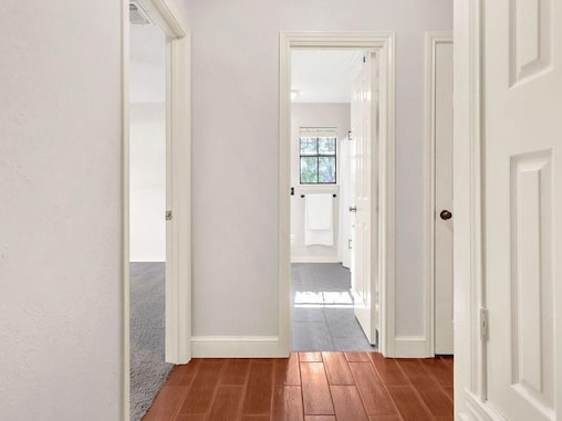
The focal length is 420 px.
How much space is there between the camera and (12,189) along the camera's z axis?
3.02ft

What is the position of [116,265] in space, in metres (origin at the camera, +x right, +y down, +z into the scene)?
(-0.59, 0.20, 1.51)

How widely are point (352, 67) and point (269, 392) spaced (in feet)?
10.2

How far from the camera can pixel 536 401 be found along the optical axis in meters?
0.77

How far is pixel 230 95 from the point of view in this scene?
8.71 feet

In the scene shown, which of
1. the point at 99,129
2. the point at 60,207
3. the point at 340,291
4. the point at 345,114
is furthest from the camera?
the point at 345,114

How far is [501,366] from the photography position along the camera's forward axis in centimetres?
88

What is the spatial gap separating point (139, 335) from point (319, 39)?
7.78 feet

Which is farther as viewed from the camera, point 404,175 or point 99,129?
point 404,175

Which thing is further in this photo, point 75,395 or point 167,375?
point 167,375

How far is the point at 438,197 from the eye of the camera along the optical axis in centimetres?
267

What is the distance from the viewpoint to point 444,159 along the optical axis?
2662mm

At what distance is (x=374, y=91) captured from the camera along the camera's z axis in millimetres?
2775

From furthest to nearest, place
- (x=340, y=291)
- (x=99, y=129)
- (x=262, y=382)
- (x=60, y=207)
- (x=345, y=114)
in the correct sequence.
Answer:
(x=345, y=114), (x=340, y=291), (x=262, y=382), (x=99, y=129), (x=60, y=207)

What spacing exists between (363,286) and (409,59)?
1689mm

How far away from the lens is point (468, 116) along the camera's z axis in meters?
0.99

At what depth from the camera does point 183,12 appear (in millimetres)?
2466

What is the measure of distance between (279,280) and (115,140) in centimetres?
149

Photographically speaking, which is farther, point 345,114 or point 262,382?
point 345,114

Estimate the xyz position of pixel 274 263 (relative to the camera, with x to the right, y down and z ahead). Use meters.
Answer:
(-0.04, 0.34, 2.69)

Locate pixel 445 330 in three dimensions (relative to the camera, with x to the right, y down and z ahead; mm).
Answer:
(1055, 773, 2698)

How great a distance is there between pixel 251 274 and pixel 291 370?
0.62m

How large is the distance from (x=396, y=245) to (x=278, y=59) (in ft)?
4.64
